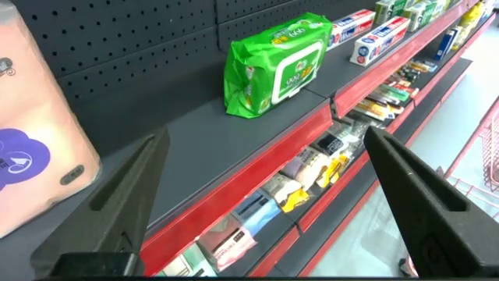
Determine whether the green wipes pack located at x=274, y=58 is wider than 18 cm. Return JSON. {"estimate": false}
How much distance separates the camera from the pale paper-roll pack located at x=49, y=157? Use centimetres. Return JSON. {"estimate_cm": 26.3}
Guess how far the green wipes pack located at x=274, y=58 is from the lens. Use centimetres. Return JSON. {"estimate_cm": 34.6}
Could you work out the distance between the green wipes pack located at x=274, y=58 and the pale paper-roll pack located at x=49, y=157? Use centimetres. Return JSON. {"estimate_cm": 28.6}
